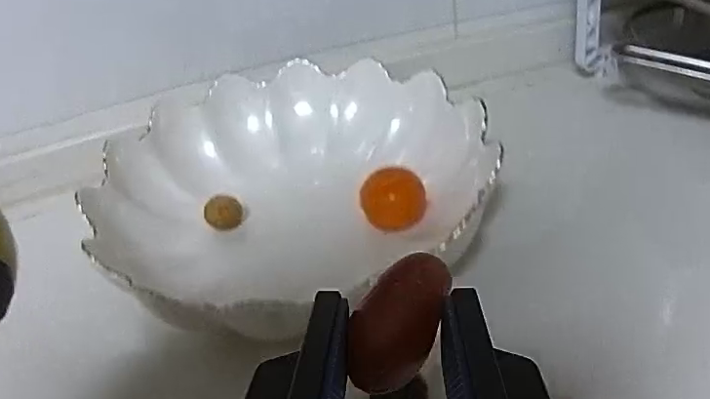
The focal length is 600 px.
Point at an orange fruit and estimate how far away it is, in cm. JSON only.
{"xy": [390, 196], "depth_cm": 39.3}
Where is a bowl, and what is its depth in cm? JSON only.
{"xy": [152, 157], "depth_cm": 44.1}
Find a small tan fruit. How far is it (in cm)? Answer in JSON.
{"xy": [223, 210], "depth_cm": 41.2}
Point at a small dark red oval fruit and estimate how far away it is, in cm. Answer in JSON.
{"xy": [398, 318], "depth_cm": 11.3}
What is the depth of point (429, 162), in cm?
43.8
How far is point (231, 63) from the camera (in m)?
0.53
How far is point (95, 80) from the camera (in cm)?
48.5
